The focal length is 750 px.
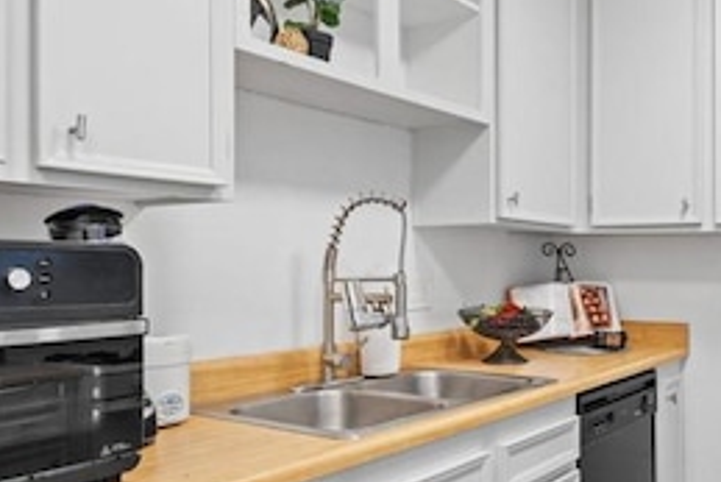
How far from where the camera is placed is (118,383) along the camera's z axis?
1.24 m

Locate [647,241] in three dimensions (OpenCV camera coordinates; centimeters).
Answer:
(119, 0, 292)

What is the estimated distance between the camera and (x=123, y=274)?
4.17 feet

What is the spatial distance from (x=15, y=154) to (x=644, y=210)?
2.03m

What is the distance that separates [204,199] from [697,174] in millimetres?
1732

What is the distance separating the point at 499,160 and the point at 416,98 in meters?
0.44

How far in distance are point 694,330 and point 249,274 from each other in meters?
1.76

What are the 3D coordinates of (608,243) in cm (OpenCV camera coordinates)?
(106, 1, 304)

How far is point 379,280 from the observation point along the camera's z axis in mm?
2370

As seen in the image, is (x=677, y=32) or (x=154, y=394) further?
(x=677, y=32)

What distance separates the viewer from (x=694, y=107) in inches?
98.9

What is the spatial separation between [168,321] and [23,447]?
0.78 meters

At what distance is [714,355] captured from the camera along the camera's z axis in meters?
2.71

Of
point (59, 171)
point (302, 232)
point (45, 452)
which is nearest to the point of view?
point (45, 452)

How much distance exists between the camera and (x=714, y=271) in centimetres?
272

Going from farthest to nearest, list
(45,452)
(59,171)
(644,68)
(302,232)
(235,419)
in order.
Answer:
(644,68)
(302,232)
(235,419)
(59,171)
(45,452)

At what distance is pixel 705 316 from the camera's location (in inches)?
108

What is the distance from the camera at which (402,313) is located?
88.8 inches

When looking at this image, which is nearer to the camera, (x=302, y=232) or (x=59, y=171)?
(x=59, y=171)

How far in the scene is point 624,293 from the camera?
2981 millimetres

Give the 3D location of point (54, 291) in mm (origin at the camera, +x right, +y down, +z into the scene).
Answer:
(-415, 76, 1185)

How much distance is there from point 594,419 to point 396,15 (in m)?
1.29

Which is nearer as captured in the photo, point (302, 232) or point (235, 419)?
point (235, 419)
